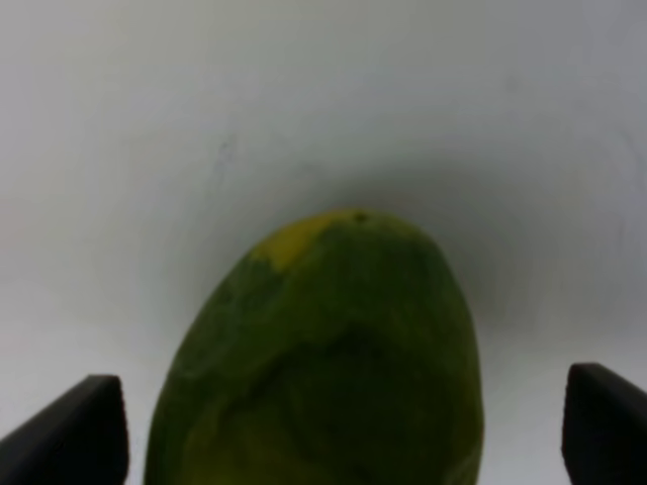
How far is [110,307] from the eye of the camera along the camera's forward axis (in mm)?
145

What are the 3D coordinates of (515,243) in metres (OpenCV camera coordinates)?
(0.044, -0.001, 0.138)

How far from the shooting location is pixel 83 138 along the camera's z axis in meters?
0.14

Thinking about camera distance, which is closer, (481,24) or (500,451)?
(481,24)

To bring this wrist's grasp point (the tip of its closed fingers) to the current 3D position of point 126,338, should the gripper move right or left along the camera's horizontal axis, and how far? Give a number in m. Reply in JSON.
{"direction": "left", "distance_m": 0.051}

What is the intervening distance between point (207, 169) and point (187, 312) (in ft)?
0.11

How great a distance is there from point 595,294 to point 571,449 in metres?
0.04

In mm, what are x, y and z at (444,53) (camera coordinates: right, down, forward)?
(26, -41, 128)

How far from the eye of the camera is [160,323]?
5.72 inches

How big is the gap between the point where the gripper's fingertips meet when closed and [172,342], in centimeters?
4.9

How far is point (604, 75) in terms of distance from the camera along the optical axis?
128 mm

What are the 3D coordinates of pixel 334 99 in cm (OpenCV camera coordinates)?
(0.3, -3.2, 13.1)

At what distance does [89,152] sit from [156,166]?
0.01 metres

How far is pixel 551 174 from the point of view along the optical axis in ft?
0.44

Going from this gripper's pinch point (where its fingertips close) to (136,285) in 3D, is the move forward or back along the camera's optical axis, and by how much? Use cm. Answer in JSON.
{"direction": "forward", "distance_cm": 2.4}

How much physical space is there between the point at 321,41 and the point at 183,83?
0.03 meters

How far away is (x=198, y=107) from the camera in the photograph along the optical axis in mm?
133

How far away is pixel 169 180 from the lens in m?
0.14

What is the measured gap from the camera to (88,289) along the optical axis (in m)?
0.14

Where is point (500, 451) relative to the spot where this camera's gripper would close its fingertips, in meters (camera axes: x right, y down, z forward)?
(0.039, 0.020, 0.032)

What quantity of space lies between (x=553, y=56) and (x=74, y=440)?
0.12 meters

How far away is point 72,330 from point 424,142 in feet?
0.31

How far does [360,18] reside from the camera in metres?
0.13
